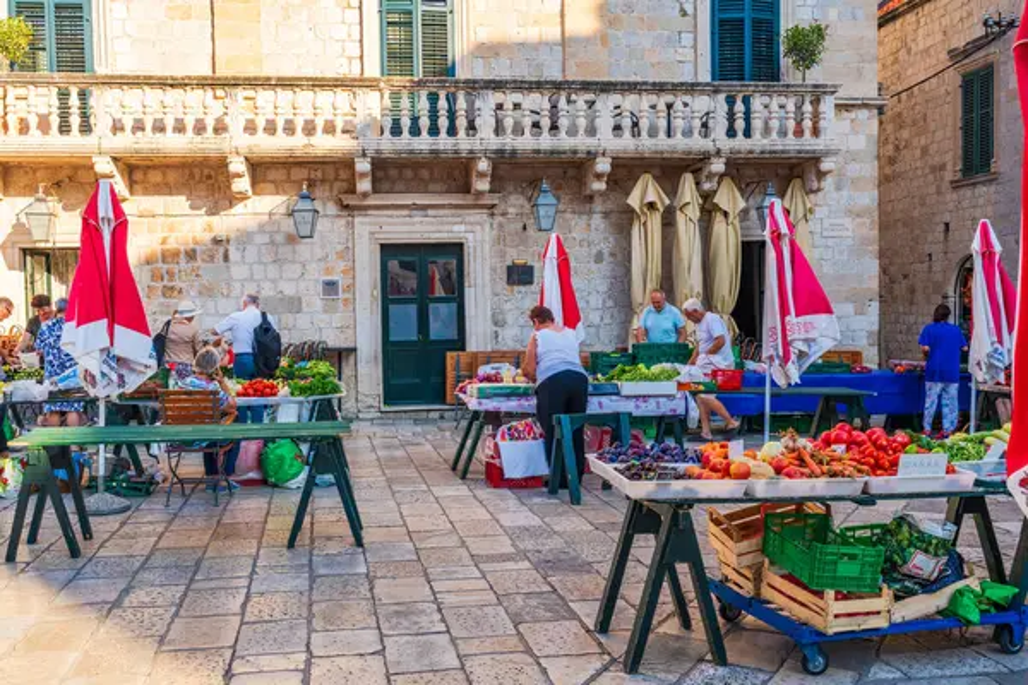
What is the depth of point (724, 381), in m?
10.000
